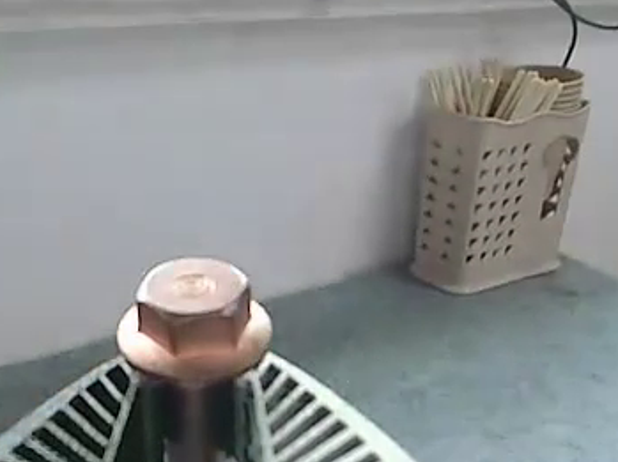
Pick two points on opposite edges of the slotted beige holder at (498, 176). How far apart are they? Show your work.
Physical size ≈ 13.3 cm
Edge pixels: (421, 187), (567, 202)
Size in pixels = √((567 − 421)² + (202 − 187)²) = 147 px
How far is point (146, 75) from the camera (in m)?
0.548
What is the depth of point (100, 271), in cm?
58.8
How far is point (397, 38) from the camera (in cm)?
64.7
